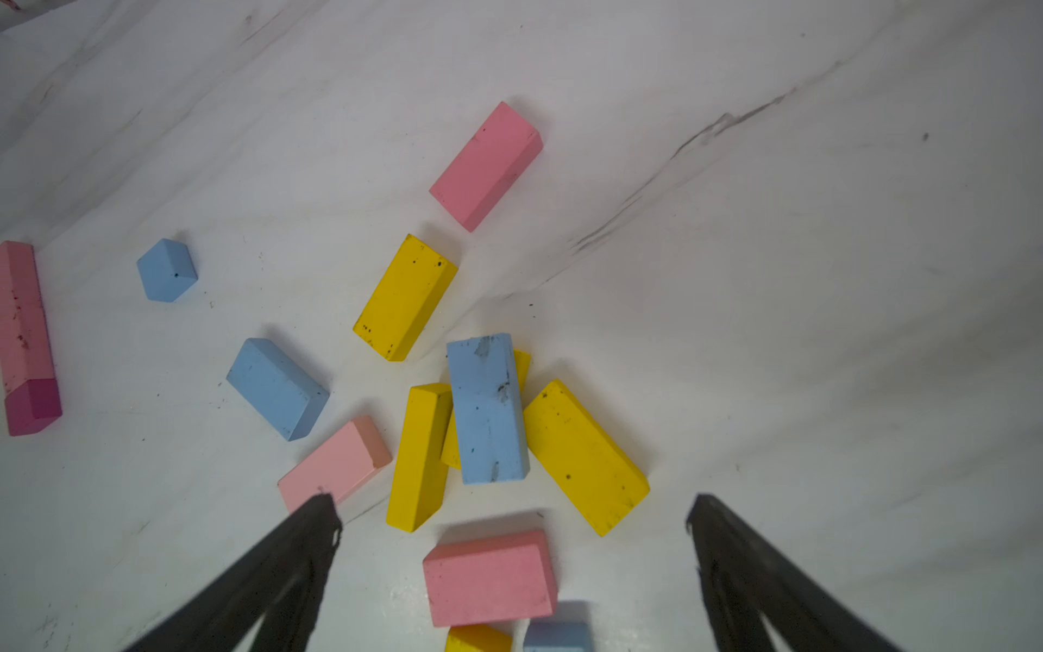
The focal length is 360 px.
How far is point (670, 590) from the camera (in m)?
0.165
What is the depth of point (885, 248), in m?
0.158
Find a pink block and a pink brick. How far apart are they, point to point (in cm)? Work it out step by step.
Pink block: pixel (505, 145), depth ~ 19.3 cm
Pink brick: pixel (349, 458), depth ~ 19.7 cm
Offset across the image ~ 17.7 cm
Depth offset = 19.7 - 19.3 = 0.4 cm
Straight-line distance = sqrt(offset across the image**2 + depth offset**2) = sqrt(17.7**2 + 0.4**2) = 17.7 cm
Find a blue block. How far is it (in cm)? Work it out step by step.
Pixel: (273, 383)
Edges: (238, 355), (314, 422)
Span in pixels = sqrt((314 - 238)**2 + (422 - 355)**2) = 101 px
Actual span ~ 6.3 cm
Depth = focal length * actual span / span in pixels = 360 * 6.3 / 101 = 22.5 cm
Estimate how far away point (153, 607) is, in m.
0.239
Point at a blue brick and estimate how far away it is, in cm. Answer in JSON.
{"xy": [164, 265], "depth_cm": 25.0}
